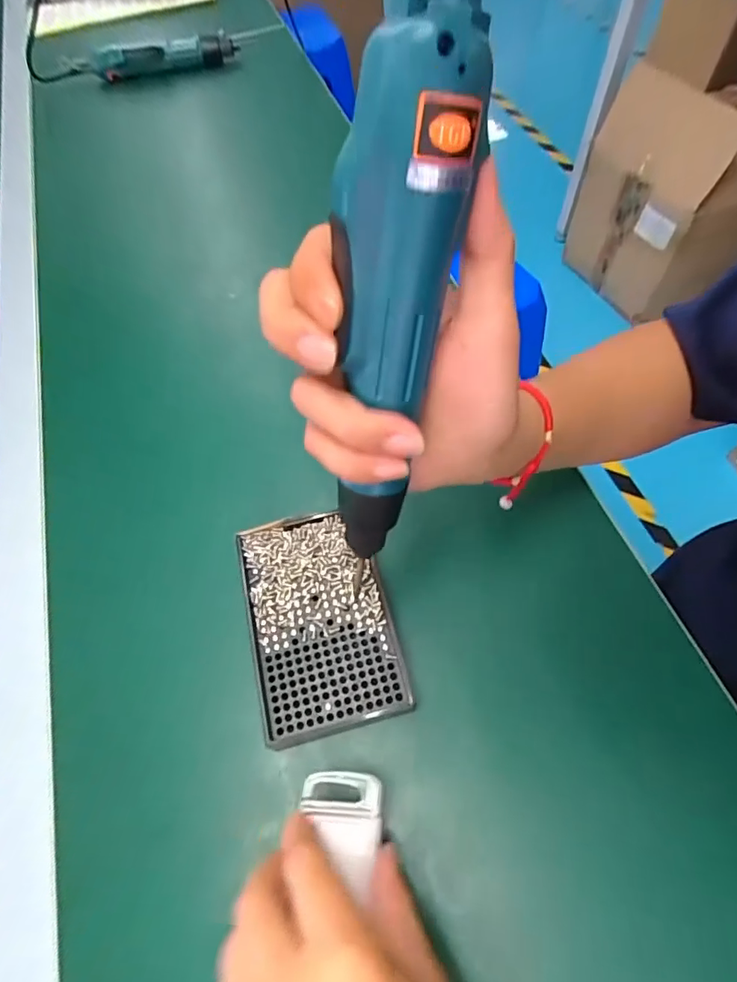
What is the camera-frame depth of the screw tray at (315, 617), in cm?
33.5
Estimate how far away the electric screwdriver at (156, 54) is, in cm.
77.3
